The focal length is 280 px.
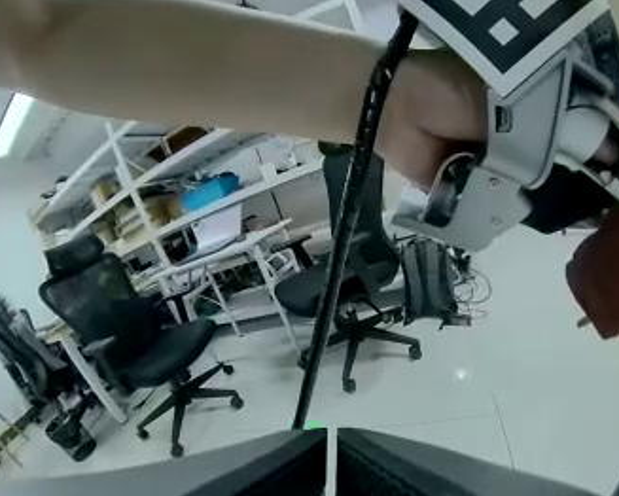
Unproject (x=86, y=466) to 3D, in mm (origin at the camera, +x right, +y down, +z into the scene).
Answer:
(-1320, 1178, 1117)

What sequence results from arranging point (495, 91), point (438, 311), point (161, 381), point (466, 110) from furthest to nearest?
point (438, 311) > point (161, 381) > point (466, 110) > point (495, 91)

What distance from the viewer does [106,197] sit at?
8.148 feet

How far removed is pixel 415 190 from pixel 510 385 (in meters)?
1.052

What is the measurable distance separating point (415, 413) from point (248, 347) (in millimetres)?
1304

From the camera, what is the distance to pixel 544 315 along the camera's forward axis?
1.080m

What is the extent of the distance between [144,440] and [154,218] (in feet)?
5.277

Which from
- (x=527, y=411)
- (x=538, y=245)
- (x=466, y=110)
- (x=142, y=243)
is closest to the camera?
(x=466, y=110)

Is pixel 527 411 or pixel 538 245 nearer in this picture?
pixel 527 411

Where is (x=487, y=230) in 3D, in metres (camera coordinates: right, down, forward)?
(0.112, -0.014, 0.163)

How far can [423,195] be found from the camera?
7.50 inches

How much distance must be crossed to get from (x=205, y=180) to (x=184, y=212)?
27.5 cm

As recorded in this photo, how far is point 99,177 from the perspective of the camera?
262.6 centimetres

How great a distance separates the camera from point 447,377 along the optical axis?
3.252ft

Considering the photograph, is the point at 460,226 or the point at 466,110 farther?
the point at 460,226

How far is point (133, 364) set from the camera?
1.168 metres

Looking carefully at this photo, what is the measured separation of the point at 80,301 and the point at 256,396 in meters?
1.022

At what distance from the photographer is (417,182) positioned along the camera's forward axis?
186 millimetres

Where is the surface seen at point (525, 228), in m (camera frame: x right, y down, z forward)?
(1.883, -0.235, 2.151)

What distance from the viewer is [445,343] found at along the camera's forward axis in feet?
3.915

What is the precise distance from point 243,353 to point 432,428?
4.528 ft

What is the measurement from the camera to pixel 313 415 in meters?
1.062

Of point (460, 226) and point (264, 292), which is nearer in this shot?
point (460, 226)
